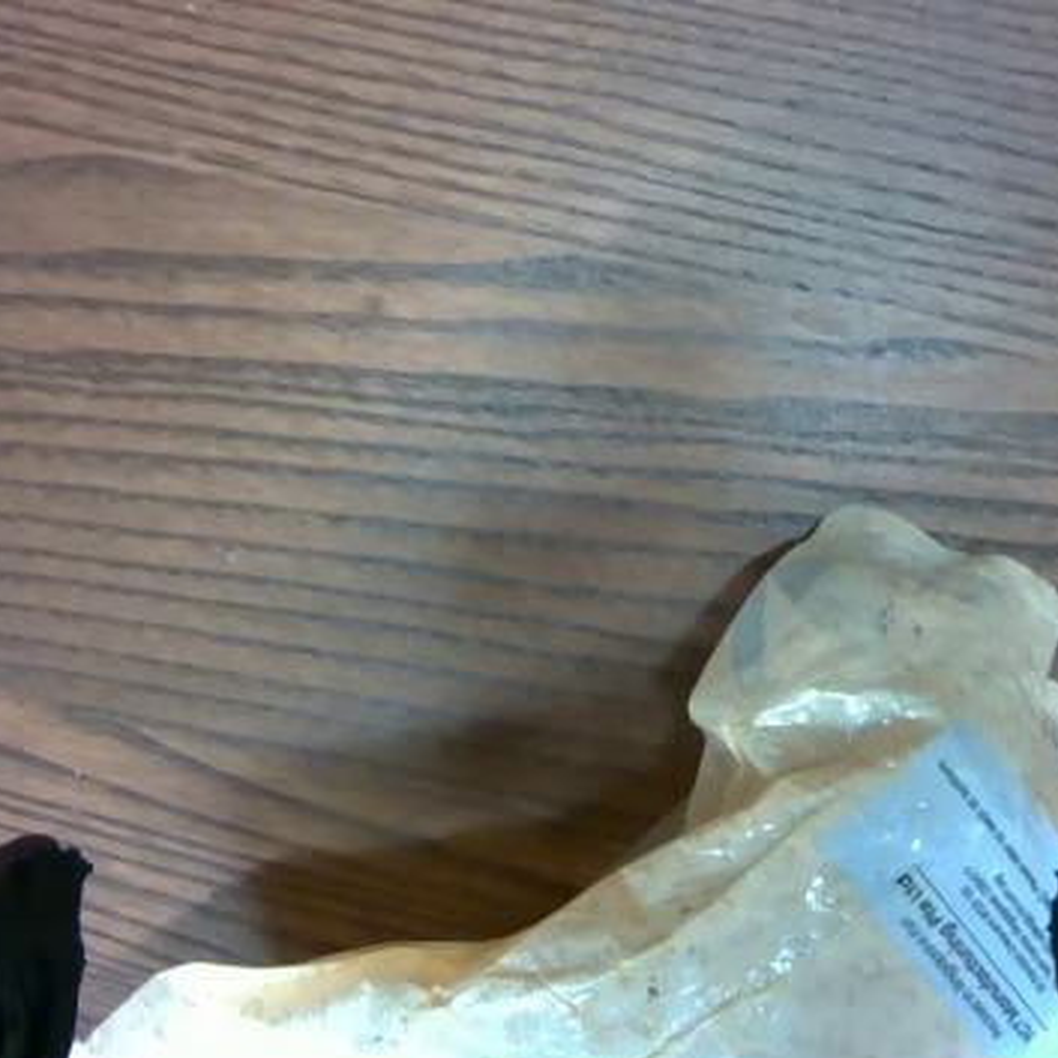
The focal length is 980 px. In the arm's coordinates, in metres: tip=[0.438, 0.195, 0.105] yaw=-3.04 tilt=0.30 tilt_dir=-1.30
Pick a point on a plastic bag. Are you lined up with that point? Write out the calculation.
Plastic bag: pixel (816, 942)
Where the gripper would land: (620, 635)
Gap right in the picture ≈ 0.032 m
Gap up in the picture ≈ -0.033 m
Picture right, in the arm's axes = (cos(yaw), sin(yaw)) = (cos(-3.04), sin(-3.04)) = (-0.995, -0.101)
Picture up, in the arm's axes = (-sin(yaw), cos(yaw)) = (0.101, -0.995)
Move = gap right × picture right + gap up × picture up = 0.032 × (-0.995, -0.101) + (-0.033) × (0.101, -0.995) = (-0.035, 0.030) m
Goal = tip + move = (0.438, 0.195) + (-0.035, 0.030) = (0.403, 0.225) m
Distance to move = √((-0.035)² + 0.030²) = 0.046 m
Lined up (within 0.02 m)? 0.046 ≥ 0.02, so no
